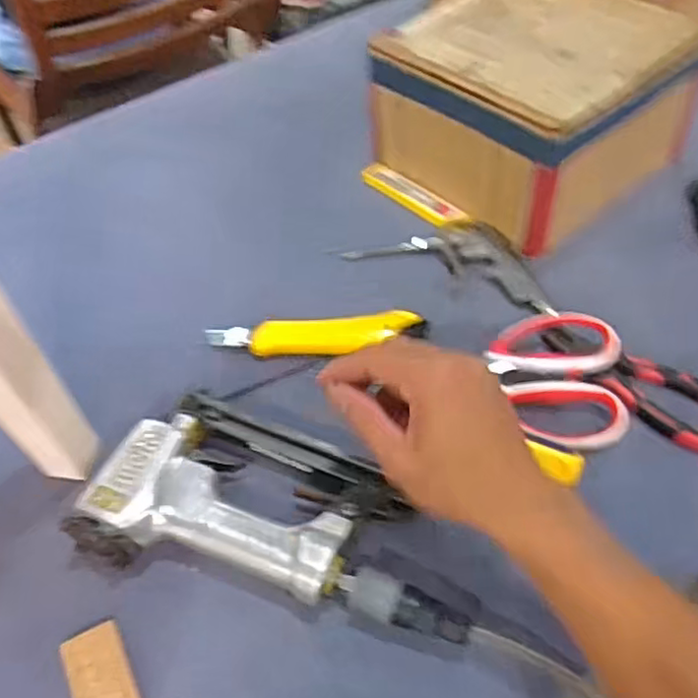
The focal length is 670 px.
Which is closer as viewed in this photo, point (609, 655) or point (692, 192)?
point (609, 655)

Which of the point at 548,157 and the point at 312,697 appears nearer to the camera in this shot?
the point at 312,697

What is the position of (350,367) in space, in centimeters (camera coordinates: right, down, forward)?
(0.1, 1.1, 39.1)

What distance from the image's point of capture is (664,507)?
1.581ft

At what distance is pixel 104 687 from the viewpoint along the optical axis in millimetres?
392

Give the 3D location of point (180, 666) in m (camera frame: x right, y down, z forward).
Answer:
(-0.102, 0.192, 0.403)

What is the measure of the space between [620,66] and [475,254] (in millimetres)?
186

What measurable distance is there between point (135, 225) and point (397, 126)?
273 millimetres

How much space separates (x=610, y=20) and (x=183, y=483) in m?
0.53

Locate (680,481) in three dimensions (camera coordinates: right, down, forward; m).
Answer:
(0.234, 0.094, 0.477)

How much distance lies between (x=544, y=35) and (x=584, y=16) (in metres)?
0.04

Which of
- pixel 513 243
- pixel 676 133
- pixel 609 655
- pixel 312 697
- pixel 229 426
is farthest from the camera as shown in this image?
pixel 676 133

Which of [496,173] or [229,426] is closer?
[229,426]

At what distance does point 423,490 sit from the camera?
1.146ft

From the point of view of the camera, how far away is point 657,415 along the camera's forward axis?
19.24 inches

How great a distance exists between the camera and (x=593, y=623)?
13.20 inches

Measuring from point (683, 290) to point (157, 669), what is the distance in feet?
1.63

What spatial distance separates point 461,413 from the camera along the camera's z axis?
0.34 meters

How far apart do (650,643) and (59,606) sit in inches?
13.69

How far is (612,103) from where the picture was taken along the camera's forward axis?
1.733 ft

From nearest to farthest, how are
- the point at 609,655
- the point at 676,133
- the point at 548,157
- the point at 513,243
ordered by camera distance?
the point at 609,655 < the point at 548,157 < the point at 513,243 < the point at 676,133

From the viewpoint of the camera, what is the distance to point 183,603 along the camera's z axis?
42.9 centimetres

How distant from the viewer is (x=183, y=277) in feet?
2.07
